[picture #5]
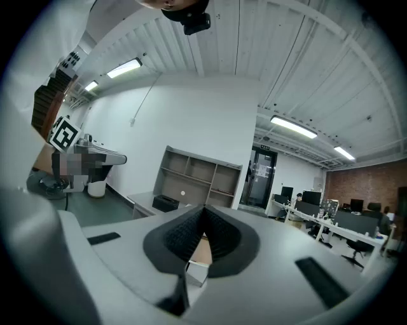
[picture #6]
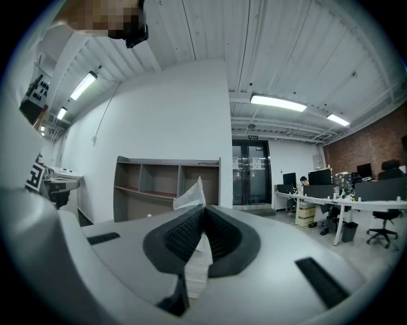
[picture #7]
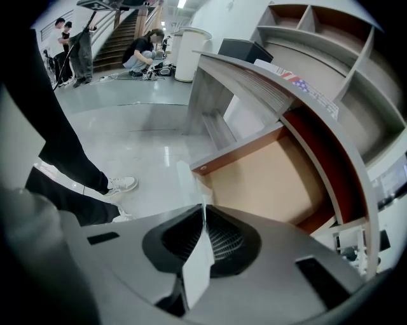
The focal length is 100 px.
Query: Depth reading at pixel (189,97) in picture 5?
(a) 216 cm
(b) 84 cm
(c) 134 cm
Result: (c)
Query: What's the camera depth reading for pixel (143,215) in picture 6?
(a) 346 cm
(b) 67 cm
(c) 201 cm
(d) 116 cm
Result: (b)
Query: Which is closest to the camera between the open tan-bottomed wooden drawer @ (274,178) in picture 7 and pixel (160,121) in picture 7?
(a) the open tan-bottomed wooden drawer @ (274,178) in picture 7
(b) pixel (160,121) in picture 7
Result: (a)
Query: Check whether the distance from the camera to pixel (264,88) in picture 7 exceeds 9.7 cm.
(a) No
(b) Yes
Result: (b)
